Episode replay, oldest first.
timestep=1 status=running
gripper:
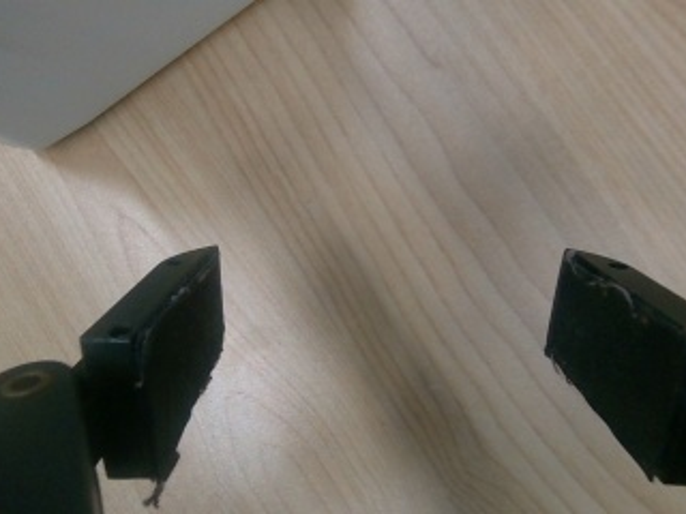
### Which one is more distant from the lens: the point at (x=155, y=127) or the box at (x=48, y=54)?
the point at (x=155, y=127)

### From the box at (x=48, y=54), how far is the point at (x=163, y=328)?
about 106 mm

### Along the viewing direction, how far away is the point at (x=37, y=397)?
about 61 mm

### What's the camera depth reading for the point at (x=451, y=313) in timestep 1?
about 168 mm

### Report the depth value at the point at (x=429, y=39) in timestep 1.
about 175 mm

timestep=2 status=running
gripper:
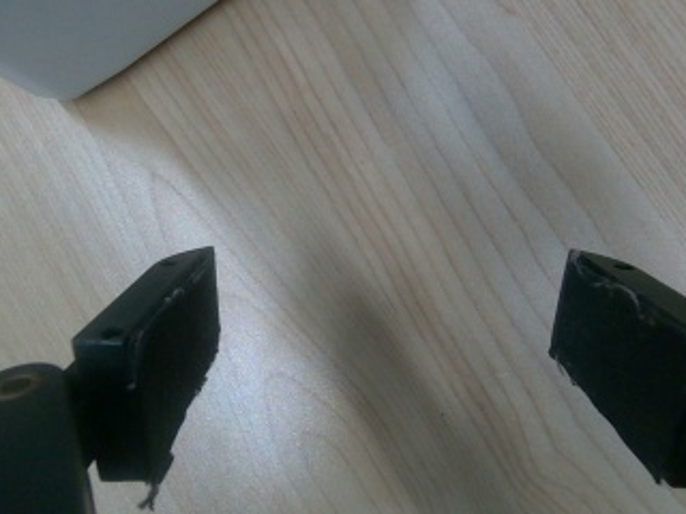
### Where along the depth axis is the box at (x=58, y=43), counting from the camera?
about 127 mm

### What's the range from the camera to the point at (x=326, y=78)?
about 154 mm

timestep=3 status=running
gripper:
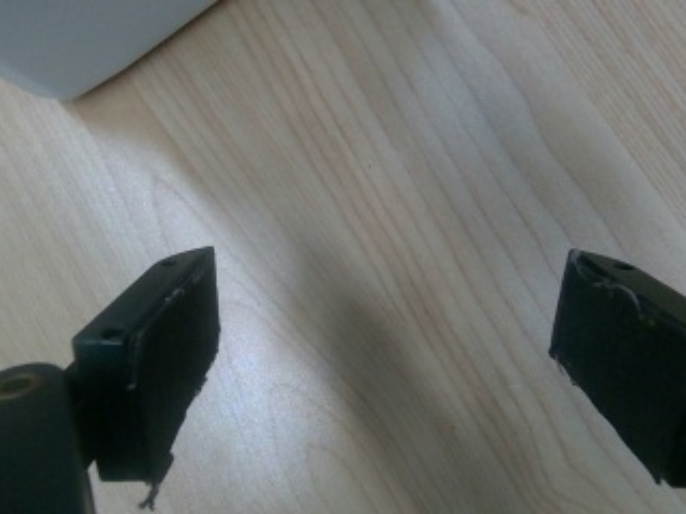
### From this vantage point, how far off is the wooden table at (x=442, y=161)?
about 146 mm

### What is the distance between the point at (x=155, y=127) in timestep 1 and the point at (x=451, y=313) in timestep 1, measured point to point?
about 129 mm

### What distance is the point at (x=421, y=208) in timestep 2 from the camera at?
about 150 mm

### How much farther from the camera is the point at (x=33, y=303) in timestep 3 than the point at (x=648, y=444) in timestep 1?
76 mm

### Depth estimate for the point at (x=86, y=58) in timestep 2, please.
about 138 mm

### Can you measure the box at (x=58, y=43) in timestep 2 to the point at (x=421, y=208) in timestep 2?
about 115 mm

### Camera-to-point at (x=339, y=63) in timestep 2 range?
about 154 mm

